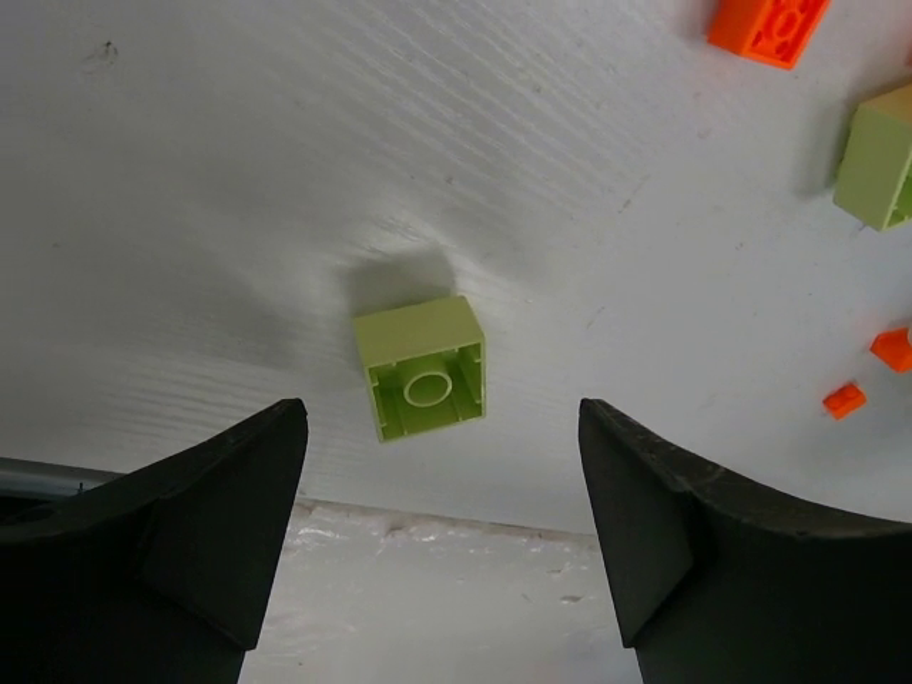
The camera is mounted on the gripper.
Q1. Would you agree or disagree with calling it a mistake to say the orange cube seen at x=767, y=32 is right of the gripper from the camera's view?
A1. disagree

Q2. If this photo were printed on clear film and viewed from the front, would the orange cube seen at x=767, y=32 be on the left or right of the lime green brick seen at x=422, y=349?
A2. right

